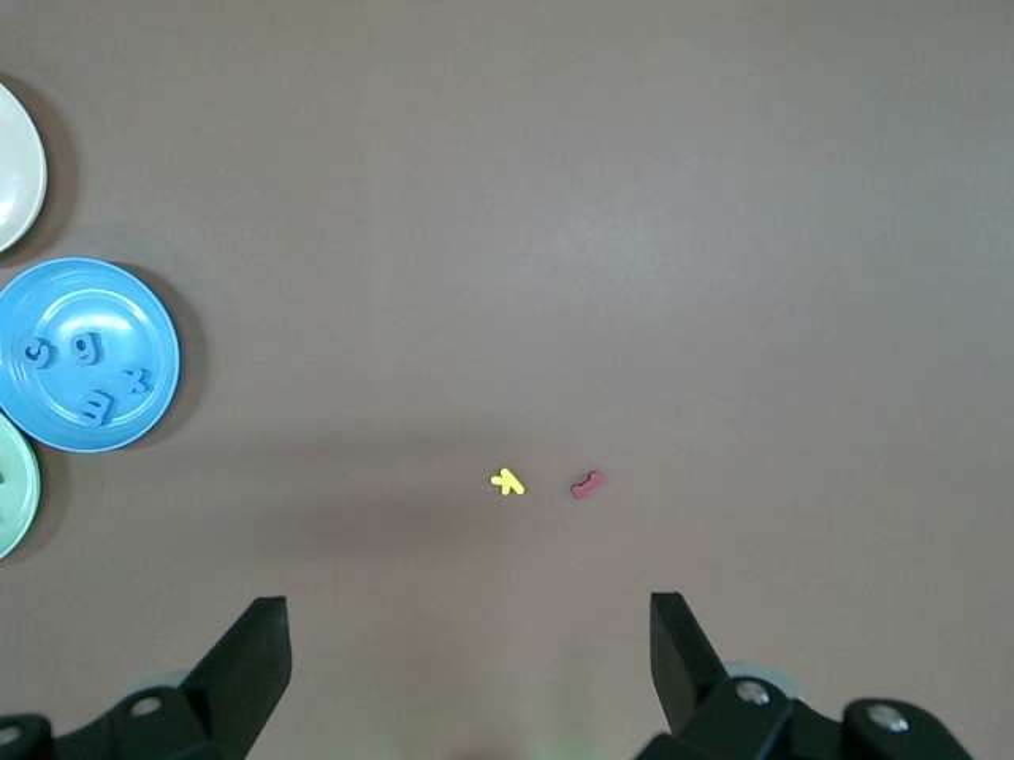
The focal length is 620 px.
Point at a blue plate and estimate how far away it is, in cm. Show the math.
Location: (89, 347)
Opposite edges: (89, 260), (89, 452)
Apparent size = 452 - 260 = 192 px
True size ~ 19.6 cm
Depth = focal length * true size / apparent size = 620 * 19.6 / 192 = 63.3 cm
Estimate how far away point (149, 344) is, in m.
0.63
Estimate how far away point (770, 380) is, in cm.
64.5
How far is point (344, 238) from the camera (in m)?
0.63
